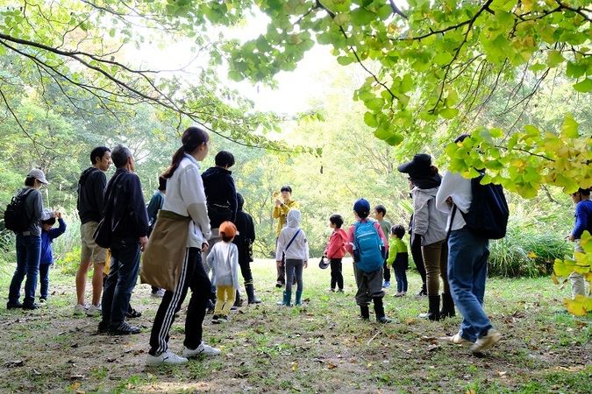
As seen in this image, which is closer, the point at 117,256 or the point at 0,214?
the point at 117,256

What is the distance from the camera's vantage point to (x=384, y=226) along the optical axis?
923cm

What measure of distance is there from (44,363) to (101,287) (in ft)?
6.43

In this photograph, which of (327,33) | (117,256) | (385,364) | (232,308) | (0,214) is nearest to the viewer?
(327,33)

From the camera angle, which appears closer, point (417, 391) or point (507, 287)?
point (417, 391)

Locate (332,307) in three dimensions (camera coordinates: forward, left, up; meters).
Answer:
(6.85, -0.53, -1.59)

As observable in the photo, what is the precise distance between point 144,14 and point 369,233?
3888 millimetres

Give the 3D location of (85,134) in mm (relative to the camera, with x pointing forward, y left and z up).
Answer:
(25953, 11421, 3402)

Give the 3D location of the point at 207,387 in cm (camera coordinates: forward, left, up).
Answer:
(336, 62, -134)

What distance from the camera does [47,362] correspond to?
4.09 meters

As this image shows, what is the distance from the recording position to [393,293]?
337 inches

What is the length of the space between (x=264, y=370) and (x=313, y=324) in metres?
1.85

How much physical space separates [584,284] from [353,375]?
3.93m

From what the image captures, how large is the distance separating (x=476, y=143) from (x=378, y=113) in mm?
509

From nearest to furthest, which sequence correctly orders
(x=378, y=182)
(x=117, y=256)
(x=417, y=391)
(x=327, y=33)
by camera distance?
1. (x=327, y=33)
2. (x=417, y=391)
3. (x=117, y=256)
4. (x=378, y=182)

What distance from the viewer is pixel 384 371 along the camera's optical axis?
3.80 m

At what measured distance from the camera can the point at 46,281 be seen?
24.7 ft

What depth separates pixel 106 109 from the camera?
20.2 feet

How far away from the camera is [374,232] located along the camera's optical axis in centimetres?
554

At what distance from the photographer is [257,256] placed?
107ft

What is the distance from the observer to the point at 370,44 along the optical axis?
2240mm

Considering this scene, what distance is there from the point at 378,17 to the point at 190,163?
7.06ft

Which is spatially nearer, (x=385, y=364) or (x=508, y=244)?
(x=385, y=364)
